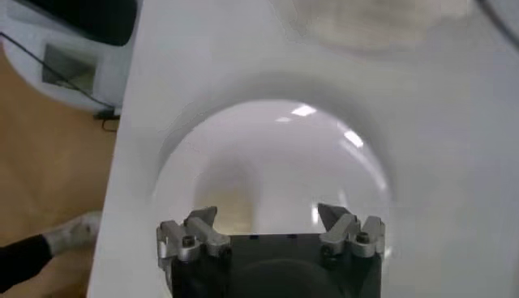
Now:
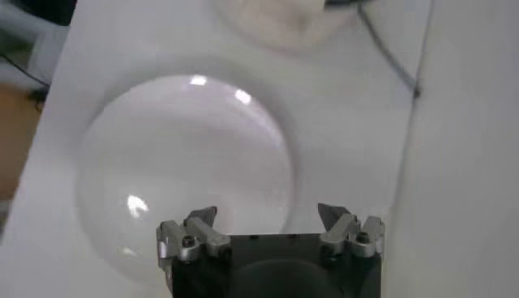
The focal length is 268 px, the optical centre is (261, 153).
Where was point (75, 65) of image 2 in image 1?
[142, 100]
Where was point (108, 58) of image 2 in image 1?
[174, 89]
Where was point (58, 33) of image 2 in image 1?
[117, 55]
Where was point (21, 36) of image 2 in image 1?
[85, 62]
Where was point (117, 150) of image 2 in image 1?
[193, 191]
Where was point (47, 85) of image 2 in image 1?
[111, 107]
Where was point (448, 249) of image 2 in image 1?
out of view
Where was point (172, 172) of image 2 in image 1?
[252, 210]
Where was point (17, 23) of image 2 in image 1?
[81, 50]
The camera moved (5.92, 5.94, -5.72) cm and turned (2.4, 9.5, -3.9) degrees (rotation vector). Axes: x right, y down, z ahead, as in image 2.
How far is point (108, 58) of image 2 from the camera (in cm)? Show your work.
Match in image 1: (174, 89)
Lens distortion: small
Corrected for the turn = (174, 89) rotated by (-2.4, -9.5, 3.9) degrees = (127, 89)
Shift in y = 89 - 58 = 31 px
Pixels from centre = 89 - 153 = -64 px
Depth = (focal length · move down - pixels from centre · move ahead) / shift = (268 · 5.94 - (-64) · (-5.72)) / 31 = (1591.92 - 366.08) / 31 = 1225.84 / 31 = 39.5 cm
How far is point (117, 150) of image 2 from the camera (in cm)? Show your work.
Match in image 1: (193, 191)
Lens distortion: small
Corrected for the turn = (193, 191) rotated by (-2.4, -9.5, 3.9) degrees = (139, 199)
Shift in y = 199 - 150 = 49 px
Pixels from centre = 199 - 153 = 46 px
Depth = (focal length · move down - pixels from centre · move ahead) / shift = (268 · 5.94 - 46 · (-5.72)) / 49 = (1591.92 - (-263.12)) / 49 = 1855.04 / 49 = 37.9 cm
